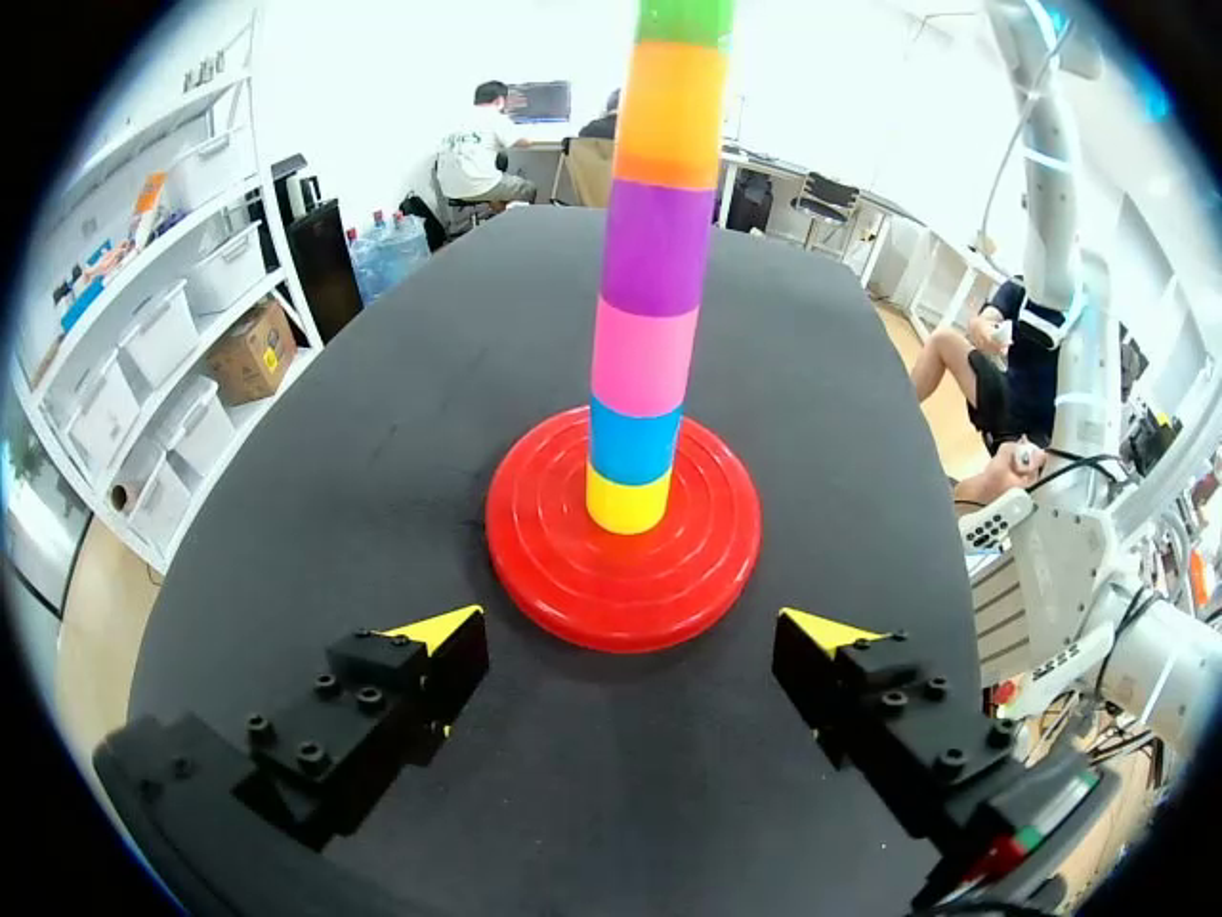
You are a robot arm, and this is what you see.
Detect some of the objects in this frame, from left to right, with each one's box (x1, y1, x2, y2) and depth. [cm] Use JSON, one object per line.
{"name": "plastic water bottle", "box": [346, 227, 376, 306], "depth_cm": 141.6}
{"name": "black office chair", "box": [445, 197, 493, 237], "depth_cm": 201.7}
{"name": "red round base", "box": [487, 409, 760, 653], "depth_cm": 20.4}
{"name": "white desk", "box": [517, 122, 580, 151], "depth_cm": 183.4}
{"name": "multicolored stacked tower", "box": [586, 0, 733, 535], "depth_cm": 10.1}
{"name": "black office chair", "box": [790, 172, 859, 260], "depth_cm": 173.5}

